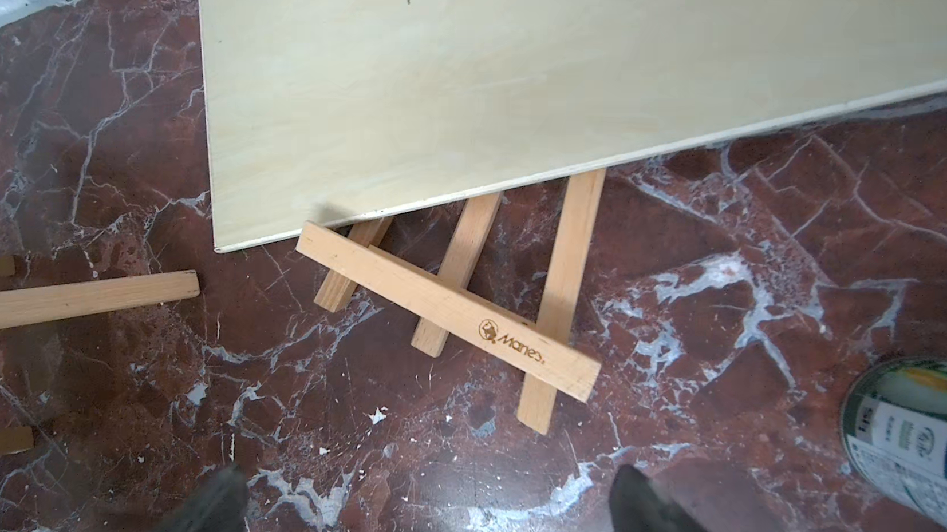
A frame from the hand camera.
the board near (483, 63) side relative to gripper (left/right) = Right.
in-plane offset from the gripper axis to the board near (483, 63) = 3 cm right, 8 cm up.
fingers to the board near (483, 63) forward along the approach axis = 20 cm.
